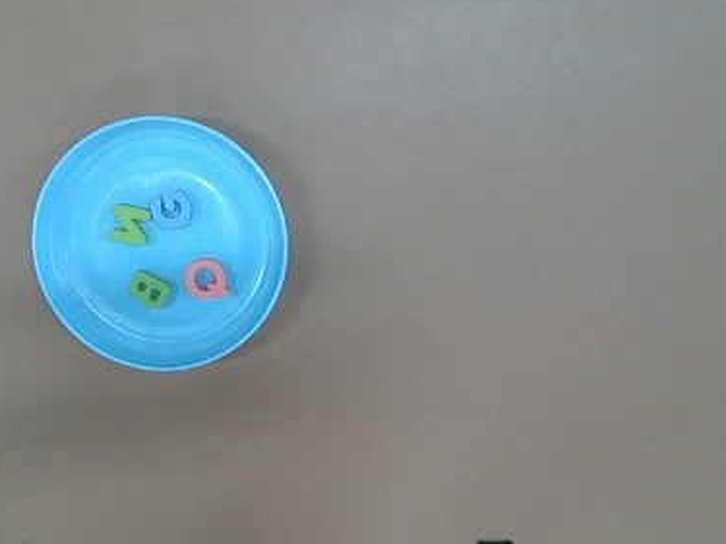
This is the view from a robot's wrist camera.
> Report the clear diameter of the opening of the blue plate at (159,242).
Approx. 177 mm
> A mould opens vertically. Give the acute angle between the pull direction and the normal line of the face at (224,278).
Approx. 7°
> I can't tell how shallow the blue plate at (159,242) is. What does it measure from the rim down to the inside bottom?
Approx. 20 mm
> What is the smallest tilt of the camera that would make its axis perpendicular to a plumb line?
Approx. 80°
